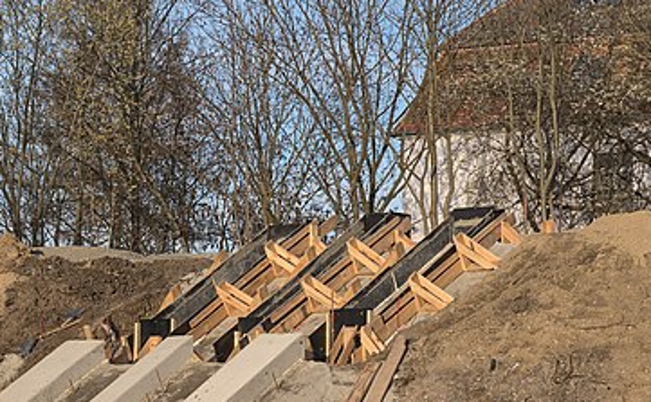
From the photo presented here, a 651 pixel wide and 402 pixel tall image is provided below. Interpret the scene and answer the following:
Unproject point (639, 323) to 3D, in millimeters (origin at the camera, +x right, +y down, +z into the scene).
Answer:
(4150, 1636, 21169)

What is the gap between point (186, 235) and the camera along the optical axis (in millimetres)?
40920

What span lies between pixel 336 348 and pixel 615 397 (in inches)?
180

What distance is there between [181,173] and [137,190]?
4.30 feet

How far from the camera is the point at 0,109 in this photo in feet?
130

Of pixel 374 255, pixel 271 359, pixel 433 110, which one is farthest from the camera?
pixel 433 110

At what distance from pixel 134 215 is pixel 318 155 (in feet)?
16.9

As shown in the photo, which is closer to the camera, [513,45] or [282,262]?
[282,262]

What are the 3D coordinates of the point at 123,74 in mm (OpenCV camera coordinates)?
(-5055, -3169, 39242)

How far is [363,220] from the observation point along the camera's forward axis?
93.1 ft

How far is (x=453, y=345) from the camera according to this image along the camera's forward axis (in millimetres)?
21493

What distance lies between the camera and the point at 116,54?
39.2 m

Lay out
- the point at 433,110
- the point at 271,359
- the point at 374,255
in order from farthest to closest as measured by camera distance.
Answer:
the point at 433,110, the point at 374,255, the point at 271,359

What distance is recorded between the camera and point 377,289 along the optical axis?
24370 millimetres

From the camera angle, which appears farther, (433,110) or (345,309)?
(433,110)

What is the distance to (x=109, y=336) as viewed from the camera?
2527 cm

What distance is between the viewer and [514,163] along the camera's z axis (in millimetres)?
40619

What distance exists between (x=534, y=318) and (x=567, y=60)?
19.1m

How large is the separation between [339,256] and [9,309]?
6.08 meters

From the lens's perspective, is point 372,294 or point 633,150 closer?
point 372,294

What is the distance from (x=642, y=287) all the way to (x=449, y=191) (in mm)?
16467

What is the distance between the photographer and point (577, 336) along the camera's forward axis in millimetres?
21106

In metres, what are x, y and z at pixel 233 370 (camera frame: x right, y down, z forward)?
(-1.28, 2.37, 21.82)
